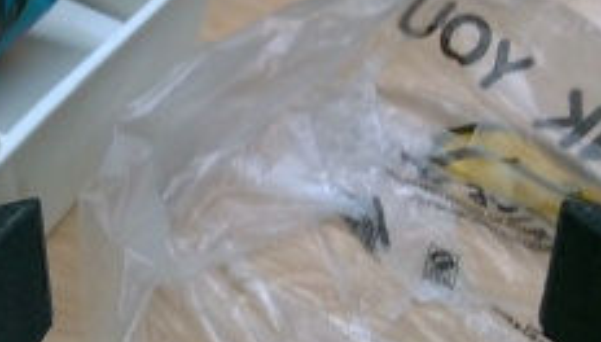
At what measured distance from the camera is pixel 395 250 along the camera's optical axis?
259 millimetres

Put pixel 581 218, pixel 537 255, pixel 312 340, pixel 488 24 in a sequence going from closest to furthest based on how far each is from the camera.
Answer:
1. pixel 581 218
2. pixel 312 340
3. pixel 537 255
4. pixel 488 24

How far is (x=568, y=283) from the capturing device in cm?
9.4

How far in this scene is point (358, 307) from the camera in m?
0.24

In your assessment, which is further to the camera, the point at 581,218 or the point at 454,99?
the point at 454,99

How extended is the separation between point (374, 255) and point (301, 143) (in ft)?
0.21

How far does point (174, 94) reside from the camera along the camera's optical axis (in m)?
0.21

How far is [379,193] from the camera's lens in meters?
0.28

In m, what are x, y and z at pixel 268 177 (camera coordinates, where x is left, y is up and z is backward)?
(0.015, -0.003, -0.259)

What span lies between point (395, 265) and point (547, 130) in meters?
0.11

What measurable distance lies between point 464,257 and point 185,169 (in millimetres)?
135

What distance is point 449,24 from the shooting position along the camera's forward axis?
0.31 m

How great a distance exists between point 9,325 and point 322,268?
175 millimetres

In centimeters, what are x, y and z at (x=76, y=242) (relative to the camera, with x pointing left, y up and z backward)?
(9.3, -2.9, -22.4)

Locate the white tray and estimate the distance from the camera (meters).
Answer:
[86, 81], 0.180 meters

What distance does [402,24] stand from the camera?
0.31 meters

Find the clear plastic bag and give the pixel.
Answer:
(423, 252)

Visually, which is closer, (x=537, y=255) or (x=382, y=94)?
(x=537, y=255)

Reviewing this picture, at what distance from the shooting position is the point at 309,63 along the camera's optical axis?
24.0 cm
